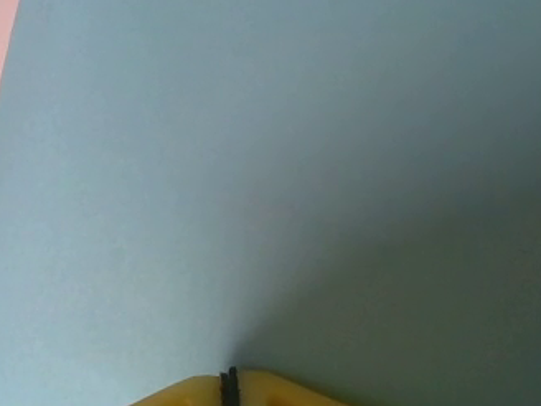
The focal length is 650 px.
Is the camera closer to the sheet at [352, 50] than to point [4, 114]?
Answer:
yes
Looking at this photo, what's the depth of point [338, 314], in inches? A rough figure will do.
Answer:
Its depth is about 3 inches.
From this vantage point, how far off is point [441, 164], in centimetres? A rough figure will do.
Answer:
Roughly 7 centimetres from the viewpoint.
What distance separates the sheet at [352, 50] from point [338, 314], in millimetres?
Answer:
Best guess: 33 millimetres.
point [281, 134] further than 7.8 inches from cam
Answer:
no
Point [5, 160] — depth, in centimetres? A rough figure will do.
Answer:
Around 11 centimetres.
